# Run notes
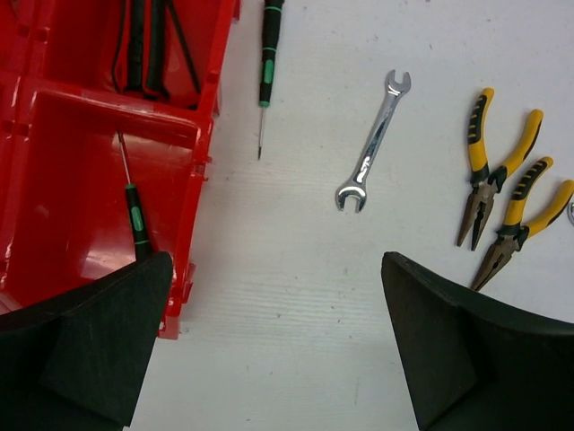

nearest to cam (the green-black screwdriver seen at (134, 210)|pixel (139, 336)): Pixel (139, 336)
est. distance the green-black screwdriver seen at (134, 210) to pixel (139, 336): 19.7 cm
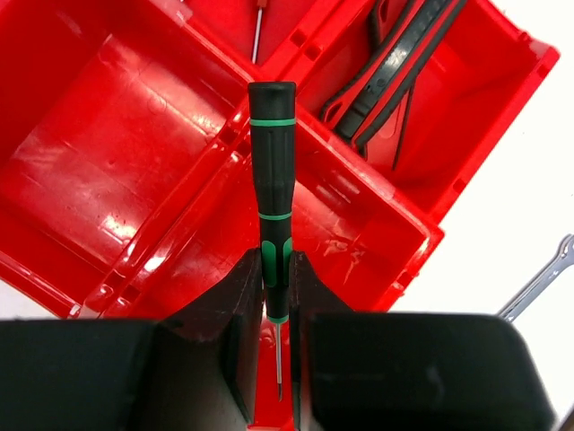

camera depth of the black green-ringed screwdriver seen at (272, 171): 11.3 cm
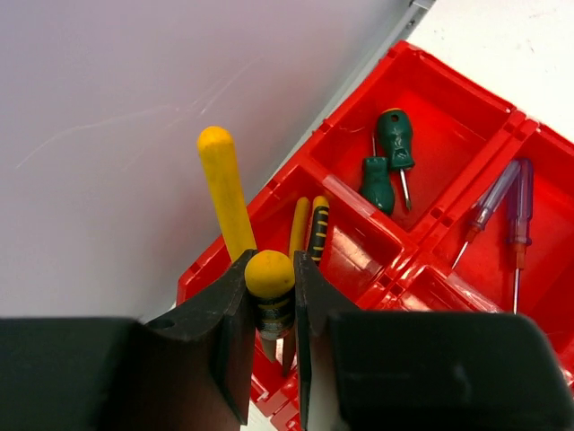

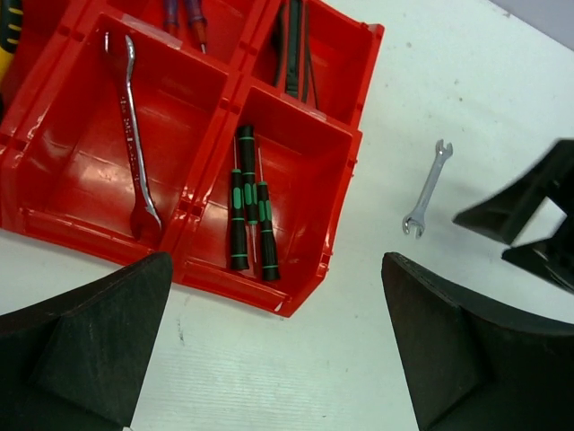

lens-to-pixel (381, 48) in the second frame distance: 22.7 cm
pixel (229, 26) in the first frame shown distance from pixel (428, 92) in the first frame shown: 21.1 cm
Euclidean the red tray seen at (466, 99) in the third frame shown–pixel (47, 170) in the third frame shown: 33.1 cm
